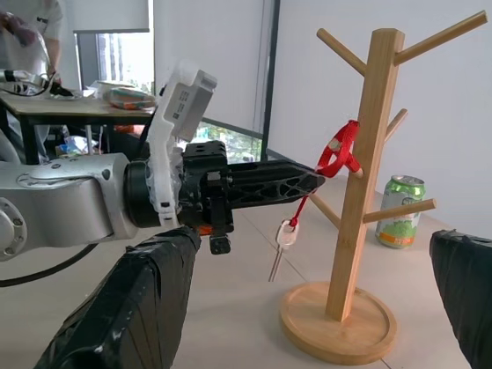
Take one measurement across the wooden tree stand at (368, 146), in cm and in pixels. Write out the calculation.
Real span: about 28.7 cm
Endpoints: (311, 355), (400, 31)
Span in pixels = sqrt((400 - 311)^2 + (355 - 31)^2) = 336 px
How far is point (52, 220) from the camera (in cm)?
22.8
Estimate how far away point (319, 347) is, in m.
0.323
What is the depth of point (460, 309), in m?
0.085
